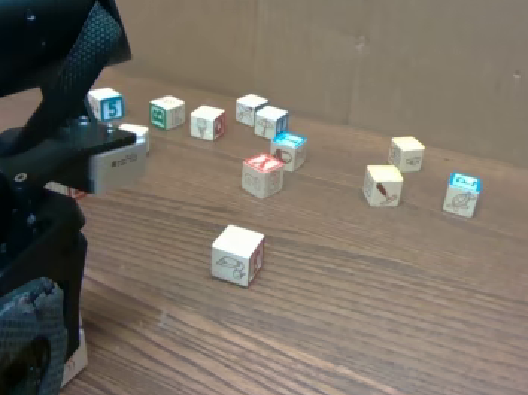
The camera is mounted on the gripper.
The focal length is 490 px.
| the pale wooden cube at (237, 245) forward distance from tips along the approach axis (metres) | 0.22 |
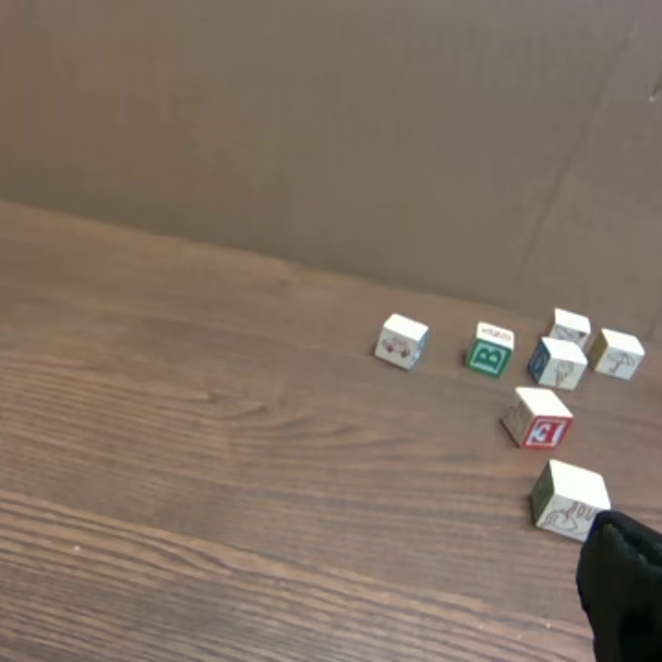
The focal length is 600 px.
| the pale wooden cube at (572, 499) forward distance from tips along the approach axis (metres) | 0.18 |
